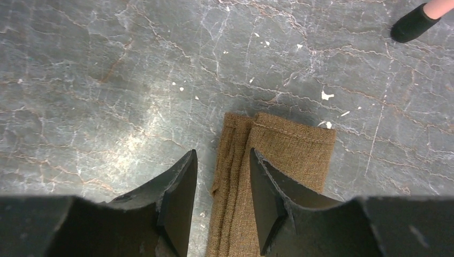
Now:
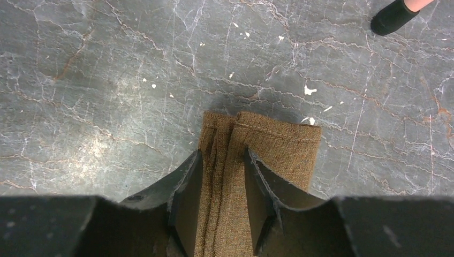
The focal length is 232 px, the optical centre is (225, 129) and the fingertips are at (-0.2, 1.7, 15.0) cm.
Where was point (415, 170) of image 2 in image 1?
[441, 179]
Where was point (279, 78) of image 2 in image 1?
[297, 84]
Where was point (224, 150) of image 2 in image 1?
[241, 148]
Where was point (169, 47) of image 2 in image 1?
[197, 55]
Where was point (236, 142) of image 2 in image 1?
[254, 141]
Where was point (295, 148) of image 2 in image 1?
[309, 149]
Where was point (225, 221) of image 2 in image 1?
[240, 215]
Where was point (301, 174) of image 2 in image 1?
[315, 174]
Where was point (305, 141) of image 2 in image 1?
[319, 142]
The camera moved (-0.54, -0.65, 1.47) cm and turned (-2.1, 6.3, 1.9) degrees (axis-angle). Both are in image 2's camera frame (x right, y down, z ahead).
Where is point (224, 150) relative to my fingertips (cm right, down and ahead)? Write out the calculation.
Same point in image 1: (241, 148)
Lens distortion: small
With the camera's turn undone = (241, 148) rotated by (2.1, -6.3, -1.9) degrees = (216, 139)
Shift in y = 139 − 150 = -11 px
Pixels from centre = 139 − 129 = 10 px
Depth = (focal length × move down − pixels from centre × move ahead) / shift = (232 × (-0.65) − 10 × 1.47) / (-11) = (-150.8 − 14.7) / (-11) = -165.5 / (-11) = 15.0 cm
Right of the camera = (x − centre x) × depth / focal length = (224 − 225) × 15.0 / 232 = -0.1 cm
Down from the camera = (y − centre y) × depth / focal length = (150 − 129) × 15.0 / 232 = 1.4 cm
Offset = (right, down, depth) − fingertips = (-0.1, 1.4, 15.0) − (-0.2, 1.7, 15.0) = (0.1, -0.3, 0.0) cm
Is that point where the fingertips would close? yes
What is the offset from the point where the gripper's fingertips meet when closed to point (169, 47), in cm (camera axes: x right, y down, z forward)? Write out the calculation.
Same point in image 1: (197, 55)
Lens distortion: small
With the camera's turn undone = (197, 55) rotated by (2.1, -6.3, -1.9) degrees = (167, 45)
Shift in x = 167 − 169 = -2 px, too small to triangulate
Depth ≈ 16.1 cm
Right of the camera = (x − centre x) × depth / focal length = (169 − 225) × 16.1 / 232 = -3.9 cm
Down from the camera = (y − centre y) × depth / focal length = (47 − 129) × 16.1 / 232 = -5.7 cm
Offset = (right, down, depth) − fingertips = (-3.9, -5.7, 16.1) − (-0.2, 1.7, 15.0) = (-3.7, -7.4, 1.1) cm
Is that point where the fingertips would close? no
